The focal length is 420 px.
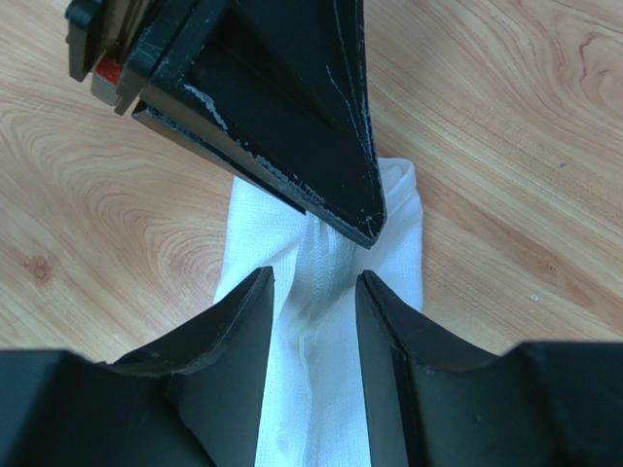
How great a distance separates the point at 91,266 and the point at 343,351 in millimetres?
139

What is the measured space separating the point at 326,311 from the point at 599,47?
7.36 inches

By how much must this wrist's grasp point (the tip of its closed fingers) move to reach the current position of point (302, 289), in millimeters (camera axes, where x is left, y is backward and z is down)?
(4, -17, 6)

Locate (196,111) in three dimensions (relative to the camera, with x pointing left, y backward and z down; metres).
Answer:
(0.025, -0.090, -0.026)

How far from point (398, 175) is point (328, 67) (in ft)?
0.27

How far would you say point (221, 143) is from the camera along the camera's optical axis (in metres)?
0.11

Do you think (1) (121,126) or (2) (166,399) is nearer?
(2) (166,399)

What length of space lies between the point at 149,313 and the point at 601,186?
0.23 m

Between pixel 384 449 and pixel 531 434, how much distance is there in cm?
6.0

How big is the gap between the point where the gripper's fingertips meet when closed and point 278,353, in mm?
47

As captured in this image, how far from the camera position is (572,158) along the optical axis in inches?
7.88

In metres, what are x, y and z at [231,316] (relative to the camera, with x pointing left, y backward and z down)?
(0.019, -0.100, 0.020)

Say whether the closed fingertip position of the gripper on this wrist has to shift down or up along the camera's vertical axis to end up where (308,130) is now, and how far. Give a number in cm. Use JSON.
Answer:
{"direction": "up", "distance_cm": 4.5}

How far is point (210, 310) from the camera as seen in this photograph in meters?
0.11

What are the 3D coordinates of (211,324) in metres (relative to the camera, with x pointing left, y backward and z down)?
(0.023, -0.096, 0.021)

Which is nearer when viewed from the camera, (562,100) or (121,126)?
(562,100)

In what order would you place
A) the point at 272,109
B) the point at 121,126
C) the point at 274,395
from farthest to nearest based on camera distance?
the point at 121,126 > the point at 274,395 > the point at 272,109

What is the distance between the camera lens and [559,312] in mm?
194

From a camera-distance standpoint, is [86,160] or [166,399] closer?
[166,399]

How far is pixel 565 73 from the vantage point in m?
0.20

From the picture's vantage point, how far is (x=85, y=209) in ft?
0.73

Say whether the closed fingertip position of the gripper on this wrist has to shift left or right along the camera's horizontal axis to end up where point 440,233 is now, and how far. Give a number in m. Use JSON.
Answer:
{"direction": "right", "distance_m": 0.062}

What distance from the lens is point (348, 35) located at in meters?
0.12

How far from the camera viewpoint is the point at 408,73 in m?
0.21

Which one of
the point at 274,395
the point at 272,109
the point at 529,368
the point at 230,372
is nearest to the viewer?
the point at 529,368

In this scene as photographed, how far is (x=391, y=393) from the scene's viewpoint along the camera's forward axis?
0.258 feet

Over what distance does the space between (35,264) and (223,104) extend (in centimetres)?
18.3
